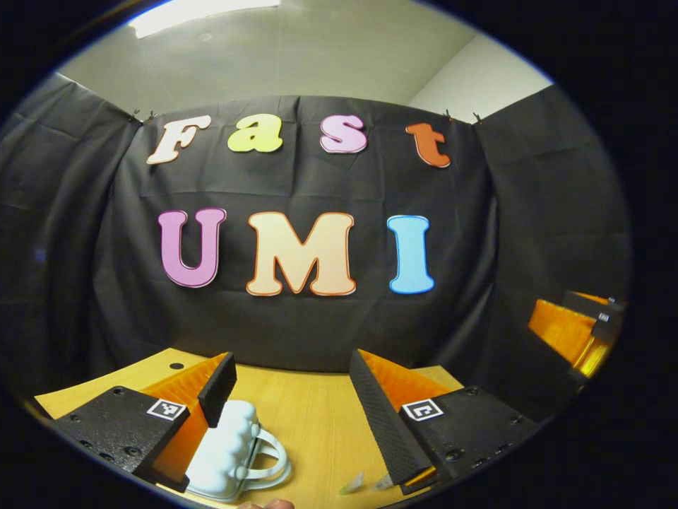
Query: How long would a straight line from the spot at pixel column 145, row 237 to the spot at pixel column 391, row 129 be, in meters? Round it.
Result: ~1.09m
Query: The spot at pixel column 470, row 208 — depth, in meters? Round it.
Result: ~0.75m
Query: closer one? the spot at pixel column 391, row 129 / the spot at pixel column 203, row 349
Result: The spot at pixel column 203, row 349
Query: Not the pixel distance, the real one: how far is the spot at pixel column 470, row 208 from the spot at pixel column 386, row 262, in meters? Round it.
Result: ~0.42m
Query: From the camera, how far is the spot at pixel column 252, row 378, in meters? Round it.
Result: ~0.56m
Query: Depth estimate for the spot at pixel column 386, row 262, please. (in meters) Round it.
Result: ~0.72m
